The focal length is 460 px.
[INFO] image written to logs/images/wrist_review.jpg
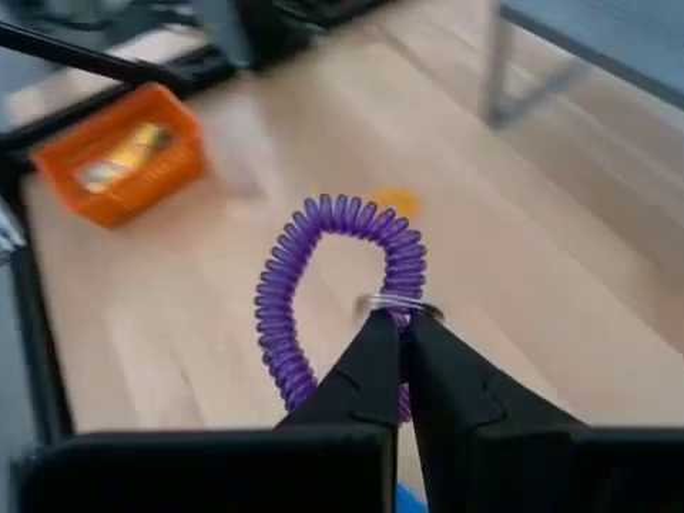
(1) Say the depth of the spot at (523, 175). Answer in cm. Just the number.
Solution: 44.2
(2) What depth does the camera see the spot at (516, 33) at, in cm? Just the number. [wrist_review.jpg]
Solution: 56.0
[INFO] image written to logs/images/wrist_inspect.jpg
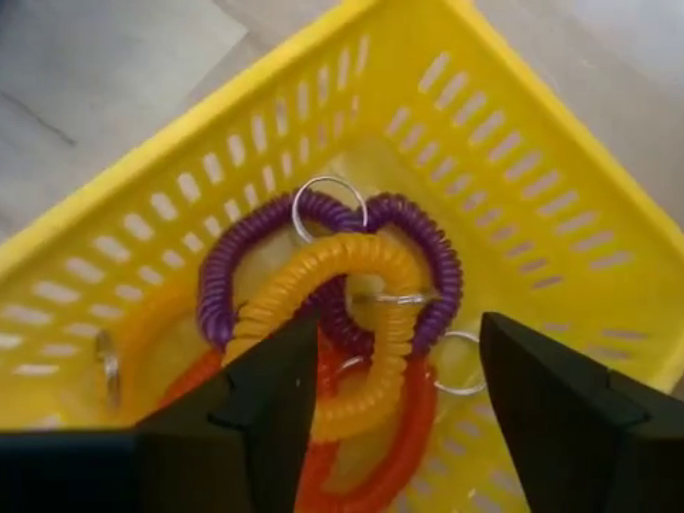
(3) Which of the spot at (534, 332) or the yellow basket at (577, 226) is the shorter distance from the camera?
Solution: spot at (534, 332)
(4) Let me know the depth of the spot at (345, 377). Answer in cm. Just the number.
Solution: 12.5
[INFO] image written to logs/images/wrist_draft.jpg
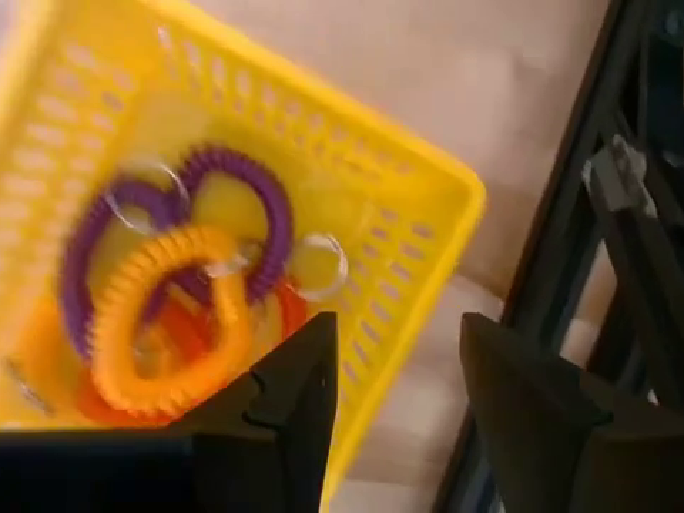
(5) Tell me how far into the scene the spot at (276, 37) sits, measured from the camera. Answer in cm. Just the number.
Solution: 16.0
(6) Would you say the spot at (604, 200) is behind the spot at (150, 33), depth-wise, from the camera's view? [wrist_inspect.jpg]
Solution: No.
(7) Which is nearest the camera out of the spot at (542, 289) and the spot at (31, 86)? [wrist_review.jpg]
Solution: spot at (542, 289)
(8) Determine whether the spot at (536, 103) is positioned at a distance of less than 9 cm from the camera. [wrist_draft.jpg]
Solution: No.
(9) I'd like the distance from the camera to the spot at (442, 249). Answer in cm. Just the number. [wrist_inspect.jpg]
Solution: 13.6
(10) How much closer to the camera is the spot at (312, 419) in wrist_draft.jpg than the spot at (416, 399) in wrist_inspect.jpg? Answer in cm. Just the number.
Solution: 6.4
